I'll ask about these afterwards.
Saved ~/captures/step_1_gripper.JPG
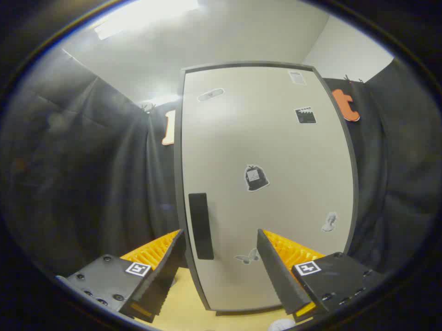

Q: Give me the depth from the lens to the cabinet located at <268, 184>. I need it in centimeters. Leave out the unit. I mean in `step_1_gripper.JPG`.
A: 25.7
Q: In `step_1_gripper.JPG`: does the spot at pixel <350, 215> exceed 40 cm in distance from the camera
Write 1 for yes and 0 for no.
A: 0
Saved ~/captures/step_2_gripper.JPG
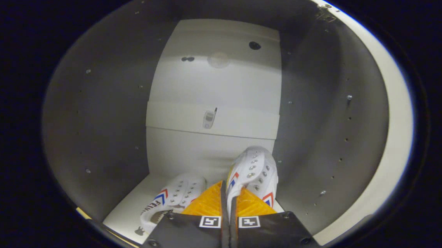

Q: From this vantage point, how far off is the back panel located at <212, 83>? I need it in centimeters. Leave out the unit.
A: 29.3
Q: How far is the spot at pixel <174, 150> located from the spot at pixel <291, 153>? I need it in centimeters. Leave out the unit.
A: 27.1
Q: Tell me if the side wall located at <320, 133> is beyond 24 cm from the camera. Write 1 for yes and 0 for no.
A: 0
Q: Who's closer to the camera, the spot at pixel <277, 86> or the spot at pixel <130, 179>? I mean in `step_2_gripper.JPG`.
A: spot at pixel <130, 179>
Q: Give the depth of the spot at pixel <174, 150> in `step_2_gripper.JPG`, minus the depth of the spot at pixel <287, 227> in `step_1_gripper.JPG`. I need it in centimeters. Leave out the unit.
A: 6.0
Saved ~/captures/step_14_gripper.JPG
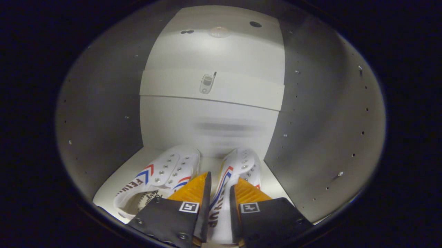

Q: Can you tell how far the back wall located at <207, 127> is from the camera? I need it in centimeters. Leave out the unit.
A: 24.4
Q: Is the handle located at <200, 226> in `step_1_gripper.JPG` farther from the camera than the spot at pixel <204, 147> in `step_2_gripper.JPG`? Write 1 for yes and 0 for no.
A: 0
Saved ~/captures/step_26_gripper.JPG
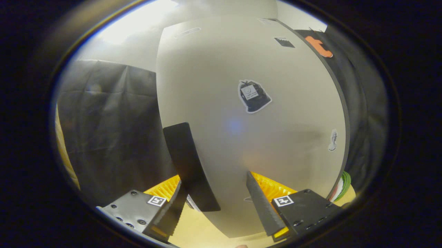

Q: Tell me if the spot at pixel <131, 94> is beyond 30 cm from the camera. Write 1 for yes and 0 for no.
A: 1
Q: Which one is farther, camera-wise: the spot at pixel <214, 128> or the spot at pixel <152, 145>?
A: spot at pixel <152, 145>
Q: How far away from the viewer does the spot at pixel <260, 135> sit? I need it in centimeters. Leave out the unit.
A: 14.4
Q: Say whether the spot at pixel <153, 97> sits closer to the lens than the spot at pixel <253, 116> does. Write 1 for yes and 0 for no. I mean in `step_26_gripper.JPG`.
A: 0
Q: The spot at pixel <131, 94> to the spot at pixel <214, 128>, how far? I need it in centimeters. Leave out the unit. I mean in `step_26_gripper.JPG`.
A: 82.8
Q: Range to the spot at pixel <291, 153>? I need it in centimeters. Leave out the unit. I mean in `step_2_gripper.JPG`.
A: 22.3
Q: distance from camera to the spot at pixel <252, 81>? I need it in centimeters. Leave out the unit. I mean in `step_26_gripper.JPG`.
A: 14.3
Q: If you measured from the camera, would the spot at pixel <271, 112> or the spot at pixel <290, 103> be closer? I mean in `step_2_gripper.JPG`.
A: spot at pixel <290, 103>
